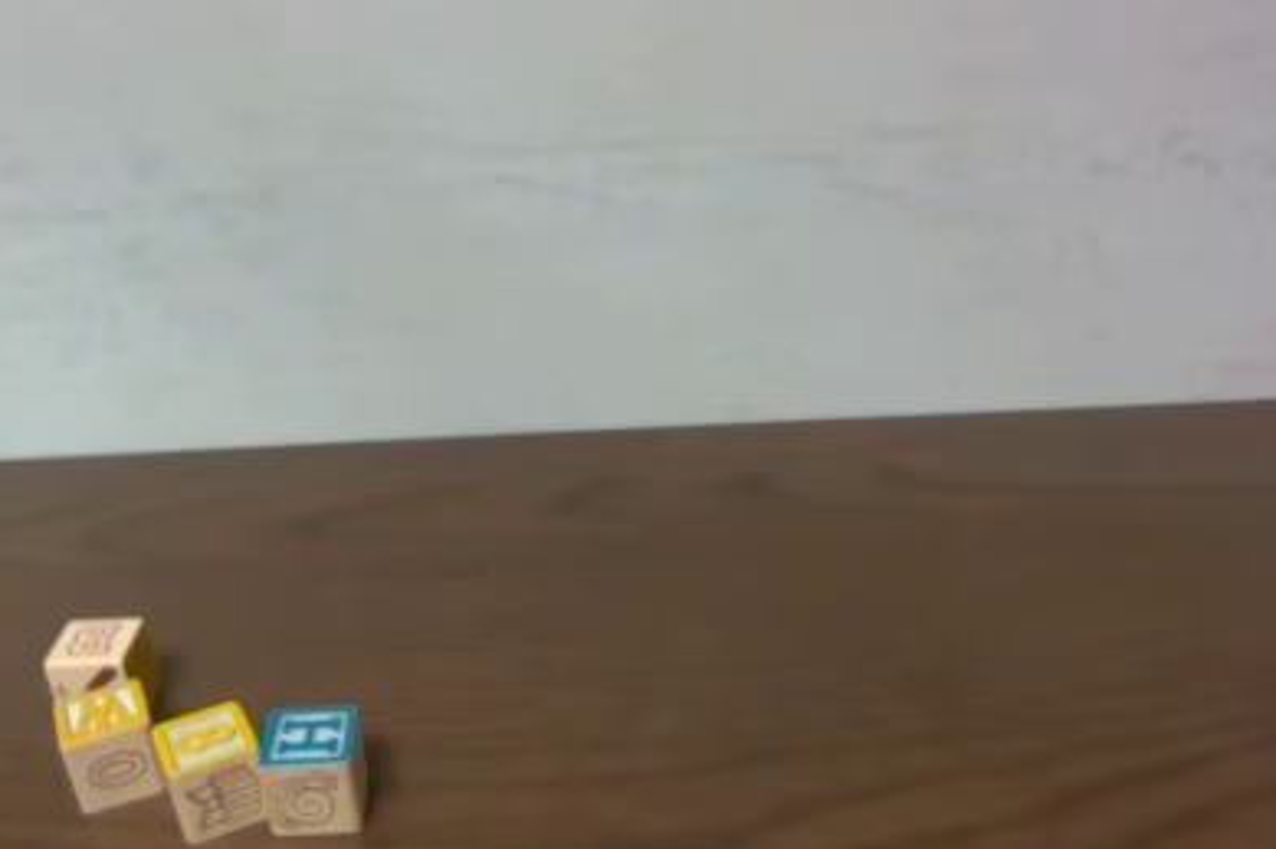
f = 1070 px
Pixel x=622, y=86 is 178 mm above the tabletop.
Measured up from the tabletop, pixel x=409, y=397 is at 27 mm.
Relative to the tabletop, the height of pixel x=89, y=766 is 19 mm.
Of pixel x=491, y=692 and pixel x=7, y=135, pixel x=491, y=692 is lower.
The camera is 244 mm above the tabletop.
